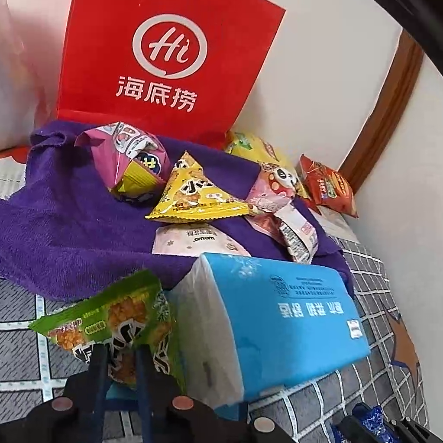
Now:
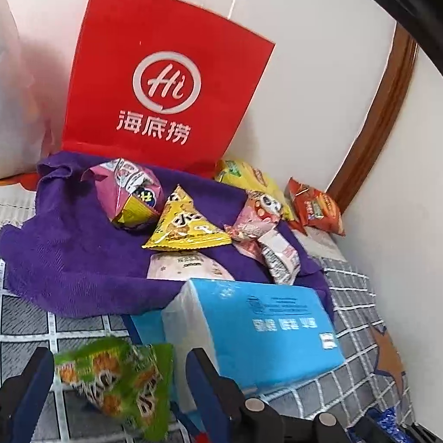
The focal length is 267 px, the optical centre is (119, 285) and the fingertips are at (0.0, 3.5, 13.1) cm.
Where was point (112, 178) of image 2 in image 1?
[110, 142]
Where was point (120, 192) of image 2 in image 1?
[119, 157]
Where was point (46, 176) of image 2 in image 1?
[37, 145]
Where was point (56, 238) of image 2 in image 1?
[43, 209]
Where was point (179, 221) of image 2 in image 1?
[188, 189]
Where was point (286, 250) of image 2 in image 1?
[304, 226]
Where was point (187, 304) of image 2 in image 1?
[200, 284]
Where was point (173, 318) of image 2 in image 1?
[182, 302]
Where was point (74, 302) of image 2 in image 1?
[65, 282]
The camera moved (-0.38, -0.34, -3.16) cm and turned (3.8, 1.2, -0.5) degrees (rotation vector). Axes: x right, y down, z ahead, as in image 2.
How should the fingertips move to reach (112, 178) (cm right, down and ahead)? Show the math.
Same point in image 1: (110, 142)
Lens distortion: too large to triangulate
Depth by eye ≈ 23.0 cm
Right of the camera ≈ -0.7 cm
Down from the camera ≈ -9.8 cm
Offset = (right, down, depth) − fingertips = (-0.7, -9.8, 23.0) − (0.0, 3.5, 13.1) = (-0.7, -13.3, 9.9) cm
Between the fingers? no
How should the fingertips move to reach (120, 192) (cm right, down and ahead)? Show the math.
Same point in image 1: (119, 157)
Lens distortion: too large to triangulate
Depth by eye ≈ 23.2 cm
Right of the camera ≈ 0.0 cm
Down from the camera ≈ -8.4 cm
Offset = (right, down, depth) − fingertips = (0.0, -8.4, 23.2) − (0.0, 3.5, 13.1) = (0.0, -11.9, 10.1) cm
Between the fingers? no
